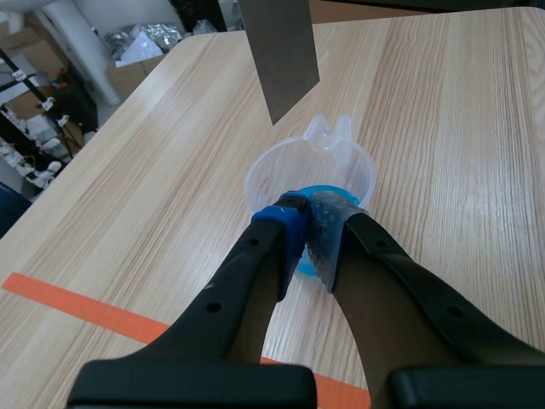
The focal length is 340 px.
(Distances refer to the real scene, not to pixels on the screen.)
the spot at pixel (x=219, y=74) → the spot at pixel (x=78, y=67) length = 83 in.
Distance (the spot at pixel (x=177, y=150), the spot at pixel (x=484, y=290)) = 15 in.
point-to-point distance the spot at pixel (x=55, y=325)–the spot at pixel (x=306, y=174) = 11 in.
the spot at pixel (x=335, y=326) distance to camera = 10 in.
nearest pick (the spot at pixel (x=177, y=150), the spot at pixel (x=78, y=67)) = The spot at pixel (x=177, y=150).
